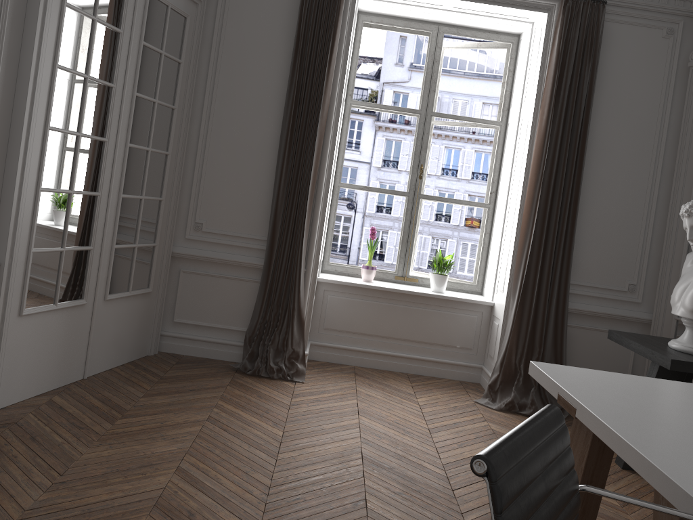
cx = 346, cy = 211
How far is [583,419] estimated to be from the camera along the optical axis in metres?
2.08

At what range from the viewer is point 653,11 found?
182 inches

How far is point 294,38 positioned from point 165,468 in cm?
315

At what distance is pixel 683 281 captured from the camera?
3598 millimetres

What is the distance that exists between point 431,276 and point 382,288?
46cm

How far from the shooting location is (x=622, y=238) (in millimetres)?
4654

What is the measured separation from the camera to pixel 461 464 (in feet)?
10.8

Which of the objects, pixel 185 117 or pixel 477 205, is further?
pixel 477 205

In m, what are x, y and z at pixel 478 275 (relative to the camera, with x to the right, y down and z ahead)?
(1.17, 0.57, 5.31)

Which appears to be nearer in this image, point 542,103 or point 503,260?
point 542,103

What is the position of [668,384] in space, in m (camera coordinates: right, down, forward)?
(1.40, 0.75, 2.59)

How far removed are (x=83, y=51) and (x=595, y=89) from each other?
11.9ft

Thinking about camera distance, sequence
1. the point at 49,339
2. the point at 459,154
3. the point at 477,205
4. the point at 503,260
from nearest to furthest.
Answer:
the point at 49,339, the point at 503,260, the point at 477,205, the point at 459,154

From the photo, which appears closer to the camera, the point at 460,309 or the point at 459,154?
the point at 460,309

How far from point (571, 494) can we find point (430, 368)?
3.71 meters

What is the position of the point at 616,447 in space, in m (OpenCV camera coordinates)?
(0.83, 0.72, 1.83)

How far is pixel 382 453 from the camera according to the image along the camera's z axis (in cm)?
327

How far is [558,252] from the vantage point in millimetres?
4489

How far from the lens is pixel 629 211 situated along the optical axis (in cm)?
465

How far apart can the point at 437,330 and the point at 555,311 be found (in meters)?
0.97

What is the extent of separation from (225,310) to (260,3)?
238 centimetres

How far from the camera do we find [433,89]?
17.3ft

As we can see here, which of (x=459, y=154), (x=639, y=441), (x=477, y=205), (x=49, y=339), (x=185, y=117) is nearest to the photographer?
(x=639, y=441)
